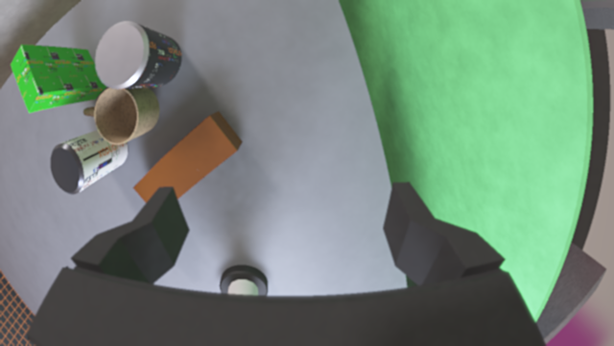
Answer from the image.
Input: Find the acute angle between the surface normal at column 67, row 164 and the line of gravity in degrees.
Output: 0 degrees
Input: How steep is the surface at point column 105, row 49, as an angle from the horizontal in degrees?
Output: 0 degrees
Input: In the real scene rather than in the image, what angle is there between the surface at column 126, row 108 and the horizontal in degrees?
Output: 2 degrees
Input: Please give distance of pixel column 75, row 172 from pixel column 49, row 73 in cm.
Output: 12.9 centimeters
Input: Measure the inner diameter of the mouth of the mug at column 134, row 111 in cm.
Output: 7.0 centimeters
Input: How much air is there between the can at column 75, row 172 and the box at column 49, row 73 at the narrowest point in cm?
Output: 5.0 centimeters
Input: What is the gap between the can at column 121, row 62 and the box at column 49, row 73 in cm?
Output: 6.4 centimeters
